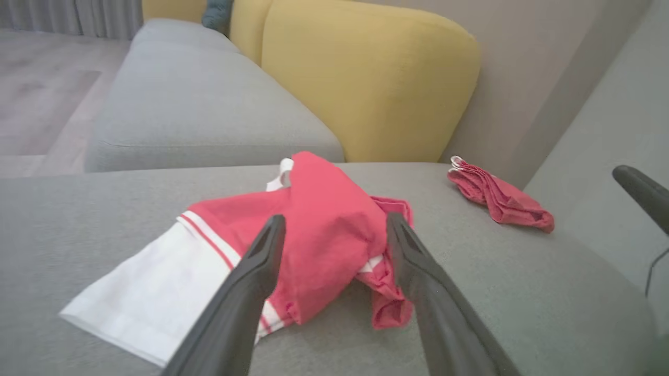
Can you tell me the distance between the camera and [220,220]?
263mm

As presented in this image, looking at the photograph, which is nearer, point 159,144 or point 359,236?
point 359,236

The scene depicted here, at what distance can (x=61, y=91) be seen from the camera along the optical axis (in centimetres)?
131.5

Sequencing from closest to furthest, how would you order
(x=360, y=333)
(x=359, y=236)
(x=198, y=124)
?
1. (x=359, y=236)
2. (x=360, y=333)
3. (x=198, y=124)

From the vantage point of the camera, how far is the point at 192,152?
0.51 metres

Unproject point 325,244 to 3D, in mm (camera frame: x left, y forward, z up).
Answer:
(6, 191, -34)

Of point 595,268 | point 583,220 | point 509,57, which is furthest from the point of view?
point 583,220

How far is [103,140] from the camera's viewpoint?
0.45 meters

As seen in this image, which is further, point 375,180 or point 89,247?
point 375,180

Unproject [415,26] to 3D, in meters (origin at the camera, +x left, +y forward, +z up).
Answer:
(-0.184, 0.571, 0.396)

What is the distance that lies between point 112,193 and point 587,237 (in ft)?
3.71

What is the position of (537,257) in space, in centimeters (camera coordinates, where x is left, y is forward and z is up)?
(-31.4, 38.6, -9.0)

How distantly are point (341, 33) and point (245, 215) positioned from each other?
2.360ft

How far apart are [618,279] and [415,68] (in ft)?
1.83

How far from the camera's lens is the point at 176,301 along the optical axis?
0.20 metres

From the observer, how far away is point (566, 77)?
0.58 metres

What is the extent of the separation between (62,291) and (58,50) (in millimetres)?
2922

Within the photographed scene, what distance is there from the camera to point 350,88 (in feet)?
2.37

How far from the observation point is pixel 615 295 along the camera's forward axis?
36.0 centimetres

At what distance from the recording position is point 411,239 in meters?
0.09

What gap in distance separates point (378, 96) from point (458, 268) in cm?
47.5

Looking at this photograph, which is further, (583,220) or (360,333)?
(583,220)

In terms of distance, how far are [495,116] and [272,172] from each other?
0.65 metres
